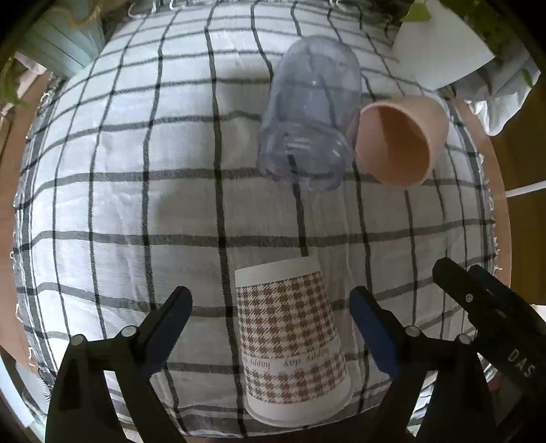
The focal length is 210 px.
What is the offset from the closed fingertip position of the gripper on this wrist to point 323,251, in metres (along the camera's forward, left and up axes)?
(0.028, -0.041, 0.019)

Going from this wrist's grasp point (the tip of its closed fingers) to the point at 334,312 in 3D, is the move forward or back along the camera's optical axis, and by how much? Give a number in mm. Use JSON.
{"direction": "forward", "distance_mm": 25}

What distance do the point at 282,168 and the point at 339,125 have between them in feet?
0.159

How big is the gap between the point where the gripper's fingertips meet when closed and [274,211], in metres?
0.056

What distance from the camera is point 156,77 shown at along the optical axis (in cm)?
15.3

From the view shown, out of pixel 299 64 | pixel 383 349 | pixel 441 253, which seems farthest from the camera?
pixel 441 253

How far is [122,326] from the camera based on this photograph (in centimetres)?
13.1

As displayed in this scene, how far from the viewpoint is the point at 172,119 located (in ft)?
0.497

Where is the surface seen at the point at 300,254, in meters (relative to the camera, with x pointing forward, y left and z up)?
(0.156, -0.022, -0.017)

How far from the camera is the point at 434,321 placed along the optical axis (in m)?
0.169

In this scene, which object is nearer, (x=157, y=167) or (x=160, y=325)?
(x=160, y=325)

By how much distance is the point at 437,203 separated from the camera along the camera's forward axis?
18.1cm

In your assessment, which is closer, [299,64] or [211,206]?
[299,64]

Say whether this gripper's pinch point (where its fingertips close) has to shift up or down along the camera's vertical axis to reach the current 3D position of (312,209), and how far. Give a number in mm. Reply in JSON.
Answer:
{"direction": "up", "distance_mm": 52}

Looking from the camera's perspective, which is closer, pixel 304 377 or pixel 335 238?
pixel 304 377

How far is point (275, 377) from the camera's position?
8.9cm

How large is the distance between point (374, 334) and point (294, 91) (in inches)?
5.36

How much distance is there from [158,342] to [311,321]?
73mm

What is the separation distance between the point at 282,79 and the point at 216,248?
127 mm

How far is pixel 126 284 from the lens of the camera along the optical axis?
13.5cm

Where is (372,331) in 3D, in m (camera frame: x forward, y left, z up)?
(0.079, -0.046, -0.045)

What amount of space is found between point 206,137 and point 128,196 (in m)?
0.081

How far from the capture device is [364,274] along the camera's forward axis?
0.529 feet

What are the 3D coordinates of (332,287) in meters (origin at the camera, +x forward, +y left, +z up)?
(0.157, -0.049, -0.044)

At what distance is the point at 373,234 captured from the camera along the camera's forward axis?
0.543 feet

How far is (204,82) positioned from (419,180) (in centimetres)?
21.0

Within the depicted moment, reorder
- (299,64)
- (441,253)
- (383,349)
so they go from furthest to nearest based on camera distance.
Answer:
(441,253) > (299,64) > (383,349)
